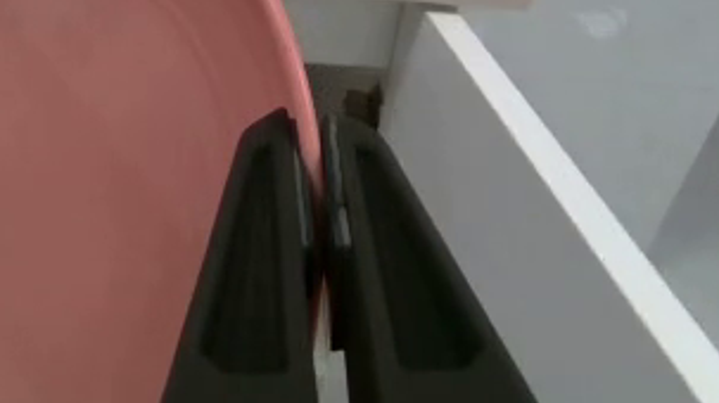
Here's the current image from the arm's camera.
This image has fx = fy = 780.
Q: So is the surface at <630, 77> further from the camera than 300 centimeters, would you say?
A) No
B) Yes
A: A) No
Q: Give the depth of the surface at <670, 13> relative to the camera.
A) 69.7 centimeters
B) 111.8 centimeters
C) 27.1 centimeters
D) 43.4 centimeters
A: B) 111.8 centimeters
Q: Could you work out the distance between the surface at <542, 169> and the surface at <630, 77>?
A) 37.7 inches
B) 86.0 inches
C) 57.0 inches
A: A) 37.7 inches
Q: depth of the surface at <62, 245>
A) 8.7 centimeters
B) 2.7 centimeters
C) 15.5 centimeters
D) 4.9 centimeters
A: C) 15.5 centimeters
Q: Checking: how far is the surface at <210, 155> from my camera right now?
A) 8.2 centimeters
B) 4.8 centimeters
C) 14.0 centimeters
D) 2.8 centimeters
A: C) 14.0 centimeters
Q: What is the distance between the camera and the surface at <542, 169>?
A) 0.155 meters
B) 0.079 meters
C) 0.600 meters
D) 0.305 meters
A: D) 0.305 meters
